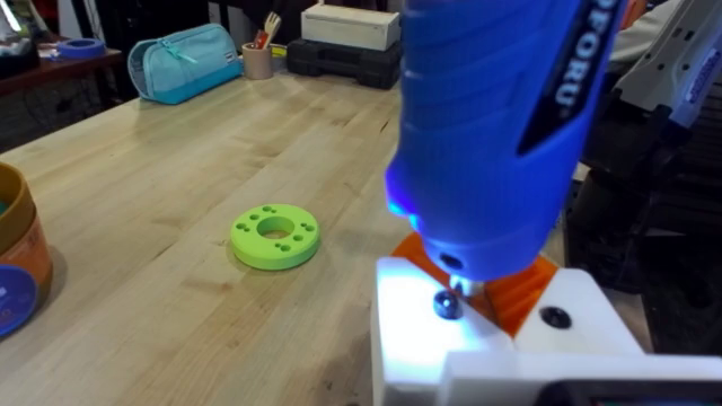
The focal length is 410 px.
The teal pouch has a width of 4.2 in.
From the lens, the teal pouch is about 27.1 in away.
